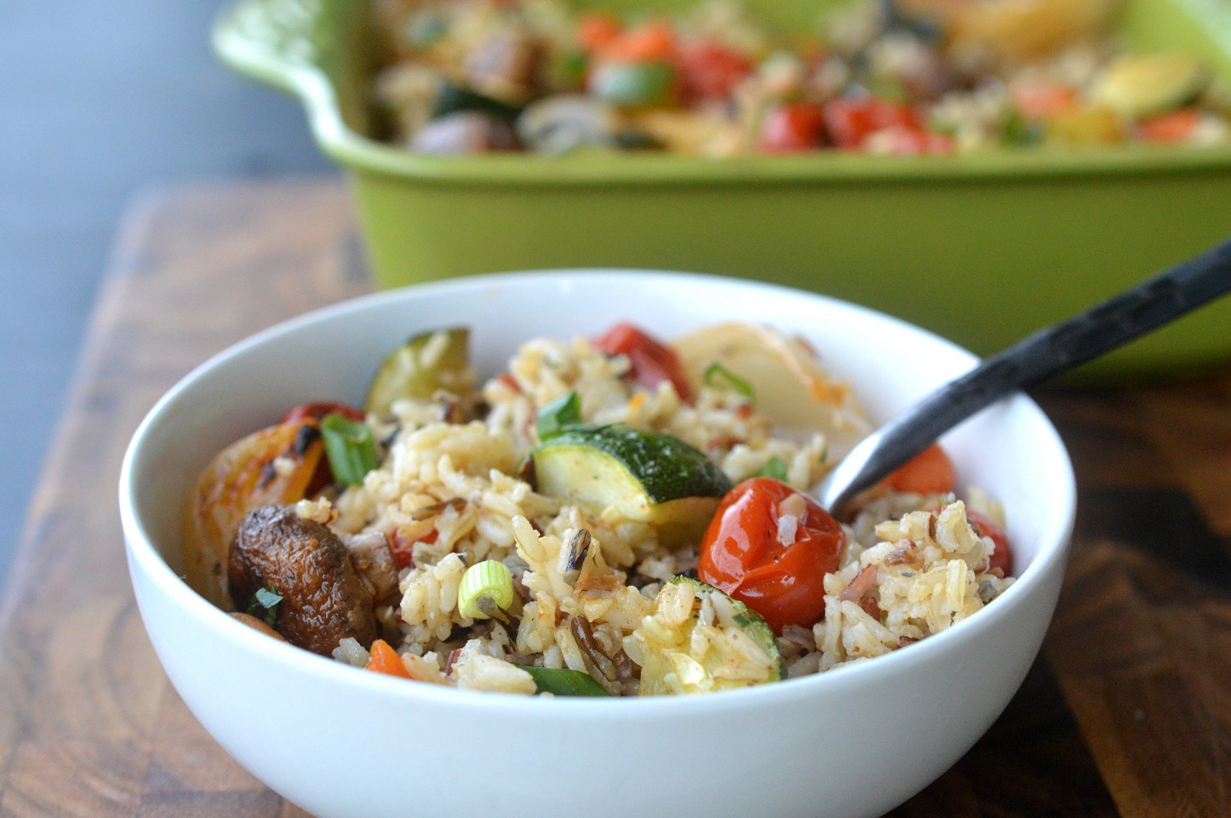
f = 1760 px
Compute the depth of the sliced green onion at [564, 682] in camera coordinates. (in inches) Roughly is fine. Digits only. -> 10
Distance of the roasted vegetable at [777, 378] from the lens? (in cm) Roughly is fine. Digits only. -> 33
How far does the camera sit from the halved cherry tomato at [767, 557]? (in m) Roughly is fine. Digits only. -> 0.27
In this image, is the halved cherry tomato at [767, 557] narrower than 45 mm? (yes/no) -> yes
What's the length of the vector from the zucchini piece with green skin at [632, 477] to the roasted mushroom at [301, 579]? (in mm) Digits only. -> 54
